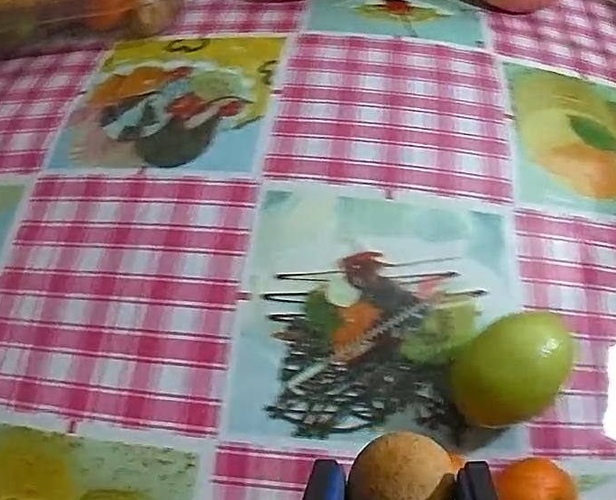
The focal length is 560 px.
Taking depth into account, point (x=201, y=6) and point (x=592, y=13) are 30 cm apart.
The z-distance from the camera to point (x=9, y=422) is 21 cm.
The camera depth at point (x=174, y=154) is 28 cm.
Point (x=212, y=400) lies at roughly 21 cm from the camera.
